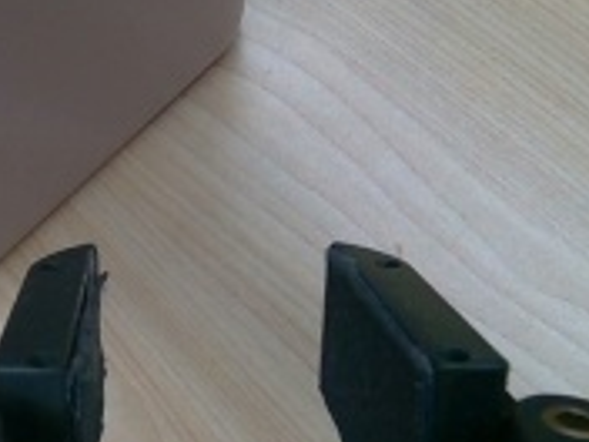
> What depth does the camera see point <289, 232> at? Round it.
24 cm
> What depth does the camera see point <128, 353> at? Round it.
23 cm
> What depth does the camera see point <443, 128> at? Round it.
26 cm
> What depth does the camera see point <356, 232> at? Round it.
25 cm
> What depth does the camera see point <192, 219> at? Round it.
24 cm
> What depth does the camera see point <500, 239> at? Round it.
25 cm
